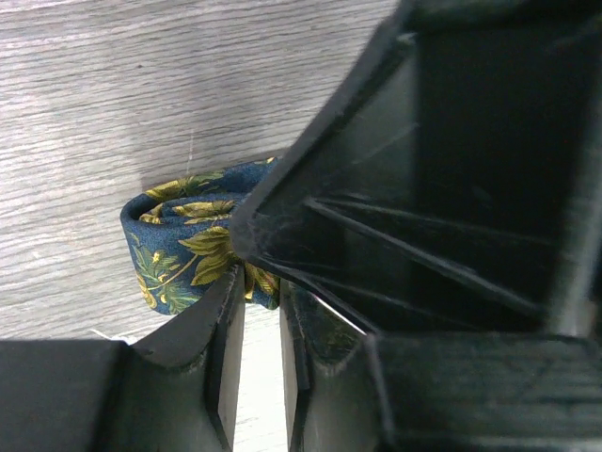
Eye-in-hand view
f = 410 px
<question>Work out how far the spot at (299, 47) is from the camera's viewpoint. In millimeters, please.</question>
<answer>Depth: 154 millimeters.</answer>
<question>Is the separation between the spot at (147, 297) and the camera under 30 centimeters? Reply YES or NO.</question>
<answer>YES</answer>
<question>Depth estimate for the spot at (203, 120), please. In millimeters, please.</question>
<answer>153 millimeters.</answer>
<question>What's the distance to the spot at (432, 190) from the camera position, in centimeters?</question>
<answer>Approximately 6.8 centimeters.</answer>
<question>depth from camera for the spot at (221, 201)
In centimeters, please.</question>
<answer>I'd say 14.2 centimeters.</answer>
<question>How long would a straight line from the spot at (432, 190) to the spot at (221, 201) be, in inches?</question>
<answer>~3.5 inches</answer>
